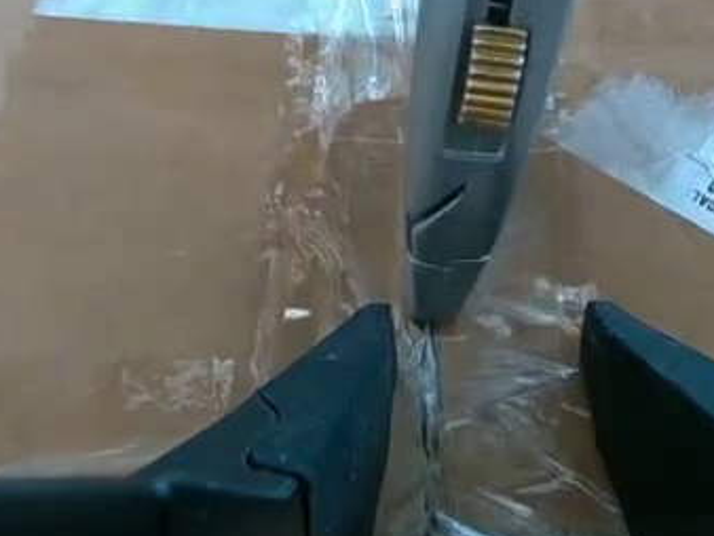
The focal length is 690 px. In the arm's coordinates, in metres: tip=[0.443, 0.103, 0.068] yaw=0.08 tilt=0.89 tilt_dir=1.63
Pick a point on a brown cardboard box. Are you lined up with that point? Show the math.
Brown cardboard box: pixel (77, 201)
Going straight down, the gripper lands at: (485, 377)
Gap right in the image ≈ -0.084 m
Gap up in the image ≈ 0.038 m
Image right, in the arm's axes = (cos(yaw), sin(yaw)) = (cos(0.08), sin(0.08)) = (0.997, 0.080)
Image up, in the arm's axes = (-sin(yaw), cos(yaw)) = (-0.080, 0.997)
Move = gap right × image right + gap up × image up = -0.084 × (0.997, 0.080) + 0.038 × (-0.080, 0.997) = (-0.087, 0.031) m
Goal = tip + move = (0.443, 0.103) + (-0.087, 0.031) = (0.356, 0.134) m
Distance to move = √((-0.087)² + 0.031²) = 0.092 m
Lined up (within 0.02 m)? 0.092 ≥ 0.02, so no
